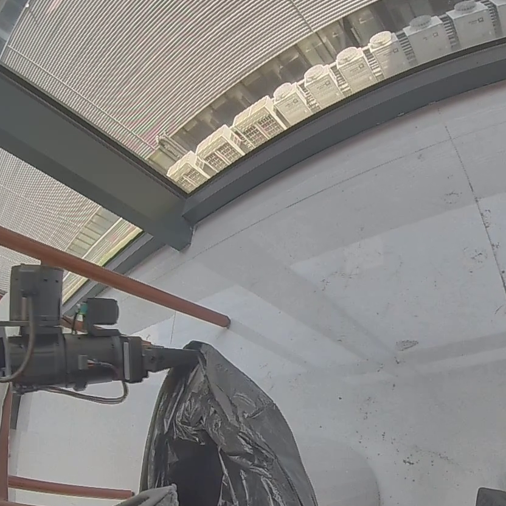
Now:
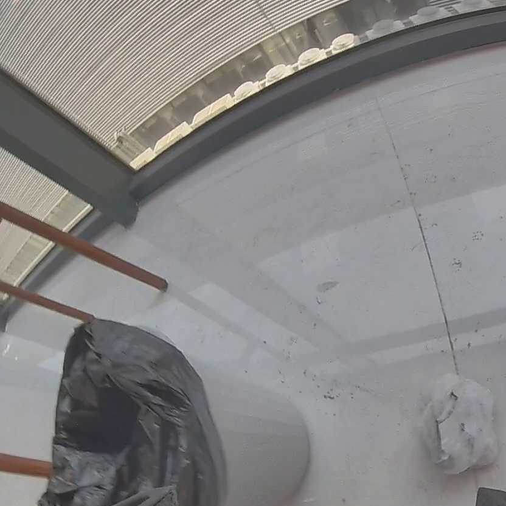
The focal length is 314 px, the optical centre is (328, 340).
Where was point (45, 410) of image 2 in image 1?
[106, 437]
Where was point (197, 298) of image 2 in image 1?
[264, 335]
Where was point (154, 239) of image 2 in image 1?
[214, 266]
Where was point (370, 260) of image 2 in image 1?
[448, 307]
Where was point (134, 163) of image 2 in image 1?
[186, 185]
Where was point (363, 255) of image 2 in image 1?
[440, 301]
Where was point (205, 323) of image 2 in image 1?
[275, 363]
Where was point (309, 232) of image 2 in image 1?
[380, 272]
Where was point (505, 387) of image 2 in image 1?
out of view
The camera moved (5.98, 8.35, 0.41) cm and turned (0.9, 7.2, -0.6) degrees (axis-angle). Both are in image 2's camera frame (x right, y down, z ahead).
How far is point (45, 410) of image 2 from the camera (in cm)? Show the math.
In image 1: (106, 437)
Lens distortion: too large to triangulate
Estimated depth ≈ 81.1 cm
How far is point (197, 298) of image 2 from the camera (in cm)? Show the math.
In image 1: (264, 335)
Lens distortion: too large to triangulate
Estimated depth ≈ 61.0 cm
